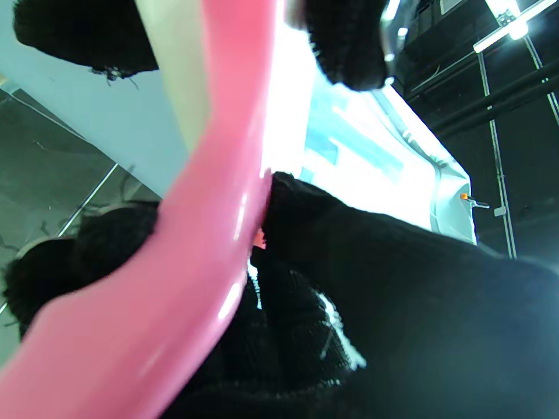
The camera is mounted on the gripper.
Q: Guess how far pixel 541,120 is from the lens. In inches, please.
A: 101.2 inches
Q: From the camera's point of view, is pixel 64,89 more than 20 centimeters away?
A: yes
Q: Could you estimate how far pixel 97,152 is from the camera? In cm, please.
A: 47.2 centimeters
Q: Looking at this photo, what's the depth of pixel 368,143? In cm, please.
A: 87.3 centimeters
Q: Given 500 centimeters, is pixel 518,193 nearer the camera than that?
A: yes
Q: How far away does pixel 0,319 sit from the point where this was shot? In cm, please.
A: 34.0 centimeters
